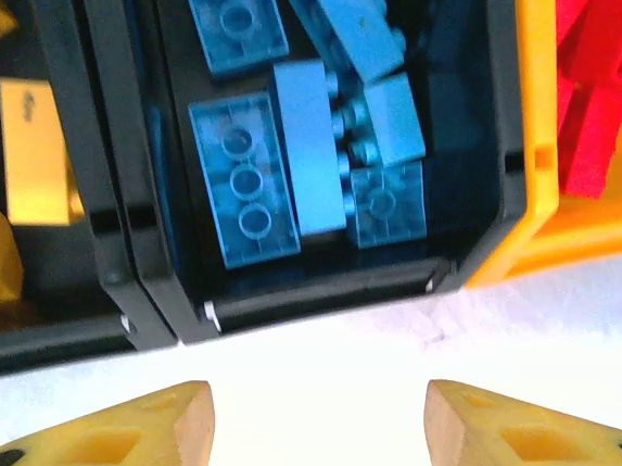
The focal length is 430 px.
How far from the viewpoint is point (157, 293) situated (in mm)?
124

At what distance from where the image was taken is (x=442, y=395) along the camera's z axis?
80 millimetres

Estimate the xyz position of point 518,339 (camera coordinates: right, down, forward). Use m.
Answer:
(0.116, 0.060, 0.235)

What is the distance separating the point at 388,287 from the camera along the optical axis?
0.174m

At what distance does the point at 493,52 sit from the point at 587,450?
10.8cm

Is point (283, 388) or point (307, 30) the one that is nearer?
point (307, 30)

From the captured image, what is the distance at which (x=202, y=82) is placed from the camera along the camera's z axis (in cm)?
18.2

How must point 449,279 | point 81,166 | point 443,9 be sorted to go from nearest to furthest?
point 81,166
point 443,9
point 449,279

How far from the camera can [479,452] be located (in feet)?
0.208

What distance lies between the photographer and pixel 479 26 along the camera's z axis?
5.10 inches

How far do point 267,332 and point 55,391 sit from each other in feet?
0.328

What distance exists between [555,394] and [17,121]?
295mm

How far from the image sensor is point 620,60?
0.551 ft

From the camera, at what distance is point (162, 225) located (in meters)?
0.114

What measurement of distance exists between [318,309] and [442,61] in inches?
4.12

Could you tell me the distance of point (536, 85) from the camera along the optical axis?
0.128 meters

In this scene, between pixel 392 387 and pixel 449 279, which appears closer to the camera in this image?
pixel 449 279

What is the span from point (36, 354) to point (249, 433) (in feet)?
0.351

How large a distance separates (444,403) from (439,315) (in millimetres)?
151

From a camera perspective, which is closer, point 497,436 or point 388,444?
point 497,436

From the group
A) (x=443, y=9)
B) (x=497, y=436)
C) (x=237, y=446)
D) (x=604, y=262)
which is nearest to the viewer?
(x=497, y=436)

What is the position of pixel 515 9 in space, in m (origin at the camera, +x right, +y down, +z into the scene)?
(0.060, -0.066, 0.125)

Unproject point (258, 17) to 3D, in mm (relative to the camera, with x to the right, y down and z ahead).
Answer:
(-20, -82, 163)
